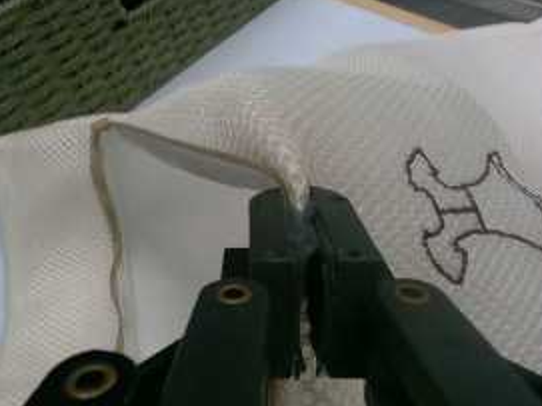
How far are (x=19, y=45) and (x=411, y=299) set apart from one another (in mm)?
302

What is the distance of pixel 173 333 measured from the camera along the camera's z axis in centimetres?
25.4

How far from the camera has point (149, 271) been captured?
27.6 centimetres

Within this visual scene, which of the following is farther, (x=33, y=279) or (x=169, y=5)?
(x=169, y=5)

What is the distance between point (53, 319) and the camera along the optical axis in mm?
259

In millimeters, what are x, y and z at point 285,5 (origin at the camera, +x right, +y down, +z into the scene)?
(14, -202, 441)

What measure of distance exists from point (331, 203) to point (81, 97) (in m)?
0.285

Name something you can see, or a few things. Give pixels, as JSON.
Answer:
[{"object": "mesh bag", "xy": [397, 141]}]

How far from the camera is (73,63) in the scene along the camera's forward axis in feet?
1.016

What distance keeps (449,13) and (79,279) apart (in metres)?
1.550

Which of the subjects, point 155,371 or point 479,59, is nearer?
point 155,371

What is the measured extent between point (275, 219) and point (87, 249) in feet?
0.712

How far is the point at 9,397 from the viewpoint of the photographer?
234 millimetres

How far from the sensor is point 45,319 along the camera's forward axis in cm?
25.9

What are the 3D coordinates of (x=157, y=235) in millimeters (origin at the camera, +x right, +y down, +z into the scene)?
(-75, 21, 285)

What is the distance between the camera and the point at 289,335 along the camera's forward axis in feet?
0.263

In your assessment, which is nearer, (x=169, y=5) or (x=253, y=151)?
(x=253, y=151)

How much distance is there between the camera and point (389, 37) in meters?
0.404
